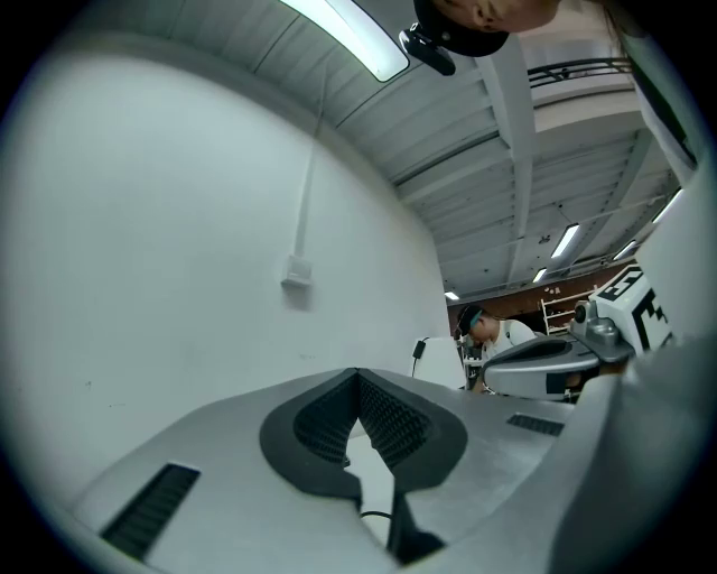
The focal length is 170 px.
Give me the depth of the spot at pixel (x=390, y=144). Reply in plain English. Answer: Along the camera's viewing axis, the spot at pixel (x=390, y=144) is 1.140 m out.
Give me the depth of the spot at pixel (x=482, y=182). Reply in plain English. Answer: Along the camera's viewing axis, the spot at pixel (x=482, y=182) is 1.413 m out.
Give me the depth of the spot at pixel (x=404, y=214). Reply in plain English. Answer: Along the camera's viewing axis, the spot at pixel (x=404, y=214) is 1.543 m out.
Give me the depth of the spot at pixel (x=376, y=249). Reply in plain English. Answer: Along the camera's viewing axis, the spot at pixel (x=376, y=249) is 0.968 m out.
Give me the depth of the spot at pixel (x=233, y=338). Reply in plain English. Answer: Along the camera's viewing axis, the spot at pixel (x=233, y=338) is 0.358 m out.
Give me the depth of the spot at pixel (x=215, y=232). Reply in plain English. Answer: Along the camera's viewing axis, the spot at pixel (x=215, y=232) is 0.368 m out.
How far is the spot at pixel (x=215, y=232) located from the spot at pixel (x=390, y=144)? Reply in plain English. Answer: The segment joining the spot at pixel (x=215, y=232) and the spot at pixel (x=390, y=144) has a length of 1.444 m.
